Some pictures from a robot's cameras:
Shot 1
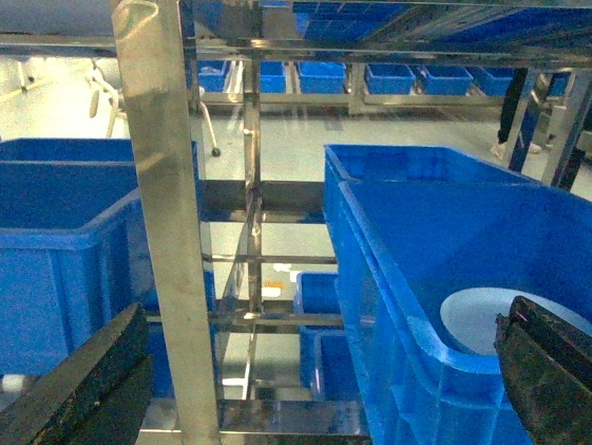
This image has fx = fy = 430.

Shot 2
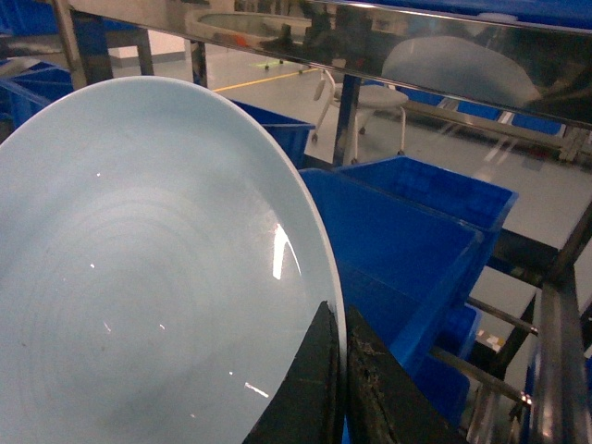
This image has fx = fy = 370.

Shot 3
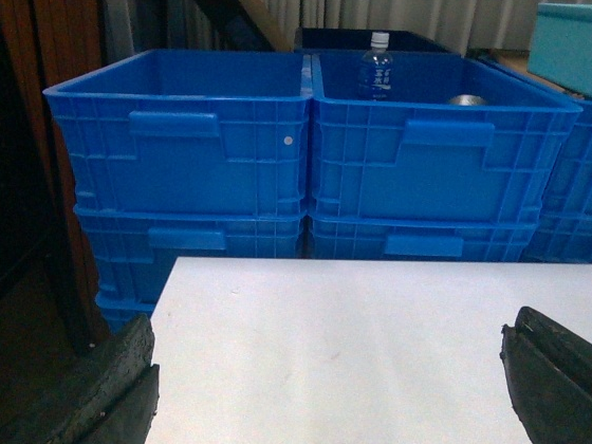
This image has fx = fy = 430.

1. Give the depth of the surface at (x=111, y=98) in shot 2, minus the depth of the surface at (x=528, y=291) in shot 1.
-21.9 in
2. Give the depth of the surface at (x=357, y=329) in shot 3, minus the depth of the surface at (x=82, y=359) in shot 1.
15.2 in
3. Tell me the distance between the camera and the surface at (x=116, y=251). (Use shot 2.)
5.5 in
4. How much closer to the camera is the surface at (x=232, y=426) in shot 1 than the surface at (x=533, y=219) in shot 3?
6.1 in
